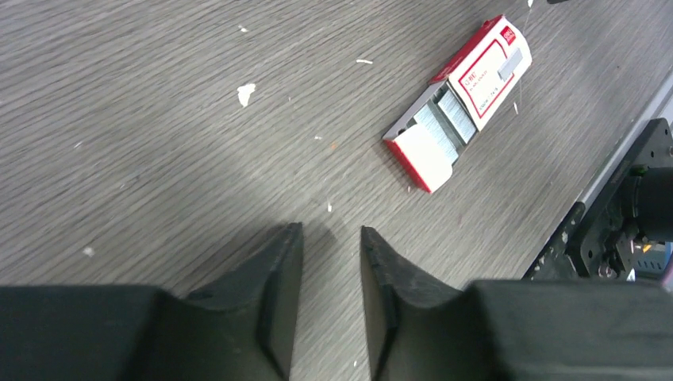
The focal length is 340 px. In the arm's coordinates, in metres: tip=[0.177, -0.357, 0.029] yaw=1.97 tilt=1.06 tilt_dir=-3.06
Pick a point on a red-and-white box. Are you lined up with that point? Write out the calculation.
Red-and-white box: at (478, 78)
Spot straight below the gripper: (318, 233)
Gap right in the image ≈ 0.087 m
Gap up in the image ≈ 0.085 m
Image right, in the arm's axes = (cos(yaw), sin(yaw)) = (cos(1.97), sin(1.97)) = (-0.389, 0.921)
Image up, in the arm's axes = (-sin(yaw), cos(yaw)) = (-0.921, -0.389)
Move = gap right * image right + gap up * image up = 0.087 * (-0.389, 0.921) + 0.085 * (-0.921, -0.389) = (-0.112, 0.047) m
Goal = tip + move = (0.177, -0.357) + (-0.112, 0.047) = (0.065, -0.310) m
Length of the move = sqrt((-0.112)^2 + 0.047^2) = 0.121 m
Lined up (within 0.02 m)? 0.121 >= 0.02, so no
